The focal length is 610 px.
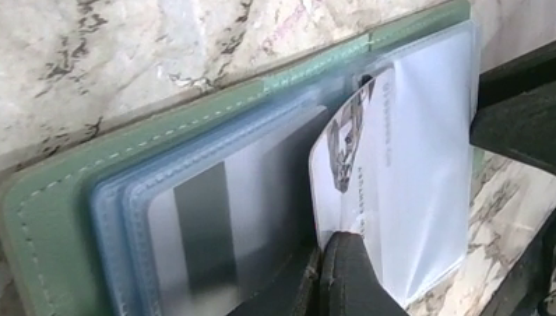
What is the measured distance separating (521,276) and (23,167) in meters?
0.315

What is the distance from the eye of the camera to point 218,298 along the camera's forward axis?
0.443 ft

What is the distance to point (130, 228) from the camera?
0.112 m

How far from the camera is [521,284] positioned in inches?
13.76

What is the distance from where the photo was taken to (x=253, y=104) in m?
0.133

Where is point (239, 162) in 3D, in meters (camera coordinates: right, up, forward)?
(-0.008, -0.001, 0.130)

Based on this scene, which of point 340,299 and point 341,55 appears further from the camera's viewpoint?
point 341,55

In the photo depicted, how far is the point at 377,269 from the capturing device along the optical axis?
0.179 meters

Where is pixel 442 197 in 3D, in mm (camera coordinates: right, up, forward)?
(55, -13, 198)

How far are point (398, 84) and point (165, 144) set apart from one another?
0.242 ft

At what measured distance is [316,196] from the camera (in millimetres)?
142

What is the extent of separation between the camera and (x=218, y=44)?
12.4 centimetres

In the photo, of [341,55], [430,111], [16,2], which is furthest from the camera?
[430,111]

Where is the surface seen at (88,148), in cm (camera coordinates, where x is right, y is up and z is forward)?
(-3.1, 0.1, 10.5)

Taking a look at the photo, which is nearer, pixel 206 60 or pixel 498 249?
pixel 206 60

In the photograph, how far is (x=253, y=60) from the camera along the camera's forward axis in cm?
13.3

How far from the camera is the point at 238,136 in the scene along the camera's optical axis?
0.128 meters

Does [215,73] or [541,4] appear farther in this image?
[541,4]

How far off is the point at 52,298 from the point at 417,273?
0.126 meters

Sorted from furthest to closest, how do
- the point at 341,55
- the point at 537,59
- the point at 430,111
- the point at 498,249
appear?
the point at 498,249 > the point at 537,59 > the point at 430,111 > the point at 341,55

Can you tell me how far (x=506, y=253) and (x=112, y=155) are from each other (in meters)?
0.258

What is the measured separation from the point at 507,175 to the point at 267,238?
180 millimetres

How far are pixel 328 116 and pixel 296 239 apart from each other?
0.032m
